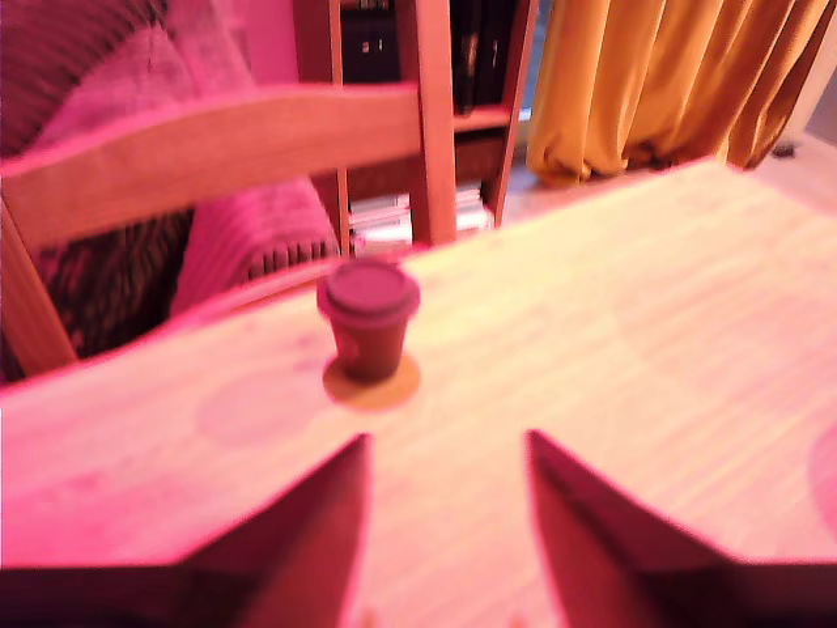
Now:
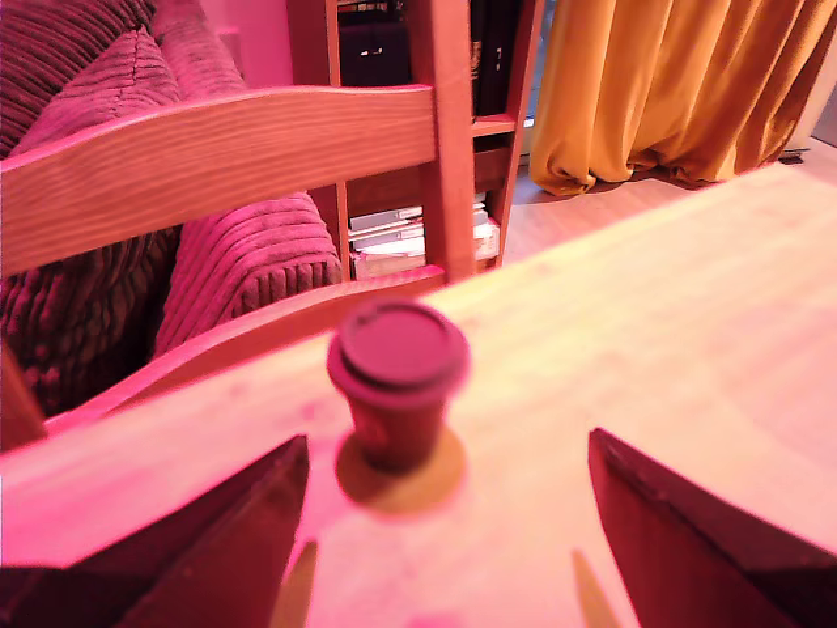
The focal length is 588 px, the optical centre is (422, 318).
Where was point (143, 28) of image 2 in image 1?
[157, 24]
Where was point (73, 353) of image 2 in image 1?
[96, 320]
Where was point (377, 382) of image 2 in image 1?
[351, 311]
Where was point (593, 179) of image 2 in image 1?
[588, 171]
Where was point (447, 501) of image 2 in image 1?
[403, 403]
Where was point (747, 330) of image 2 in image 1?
[650, 291]
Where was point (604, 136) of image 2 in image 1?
[599, 129]
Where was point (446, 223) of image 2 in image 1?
[430, 209]
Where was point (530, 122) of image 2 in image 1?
[527, 114]
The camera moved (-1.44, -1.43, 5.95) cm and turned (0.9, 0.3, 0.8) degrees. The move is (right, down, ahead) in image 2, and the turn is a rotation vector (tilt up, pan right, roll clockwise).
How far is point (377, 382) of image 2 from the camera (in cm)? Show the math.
In image 1: (351, 311)
Lens distortion: small
Without the rotation = (351, 311) rotated by (-0.9, -0.3, -0.8) degrees = (348, 321)
Parallax in y = 321 - 382 = -61 px
Pixels from centre = 321 - 318 = 3 px
Depth = (focal length × move down - pixels from centre × move ahead) / parallax = (588 × (-1.43) - 3 × 5.95) / (-61) = (-840.84 - 17.85) / (-61) = -858.69 / (-61) = 14.1 cm
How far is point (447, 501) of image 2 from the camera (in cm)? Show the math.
In image 1: (403, 403)
Lens distortion: small
Without the rotation = (403, 403) rotated by (-0.9, -0.3, -0.8) degrees = (401, 413)
Parallax in y = 413 - 501 = -88 px
Pixels from centre = 413 - 318 = 95 px
Depth = (focal length × move down - pixels from centre × move ahead) / parallax = (588 × (-1.43) - 95 × 5.95) / (-88) = (-840.84 - 565.25) / (-88) = -1406.09 / (-88) = 16.0 cm
